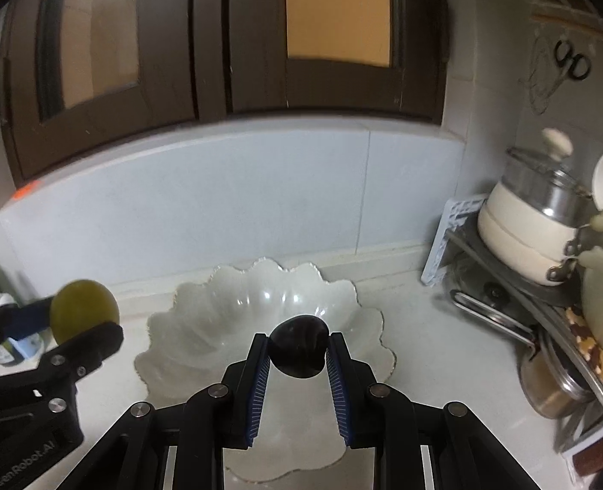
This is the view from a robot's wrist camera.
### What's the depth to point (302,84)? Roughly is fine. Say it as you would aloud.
thirty-two centimetres

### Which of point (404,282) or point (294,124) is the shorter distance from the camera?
point (294,124)

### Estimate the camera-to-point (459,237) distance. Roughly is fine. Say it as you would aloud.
thirty-three centimetres

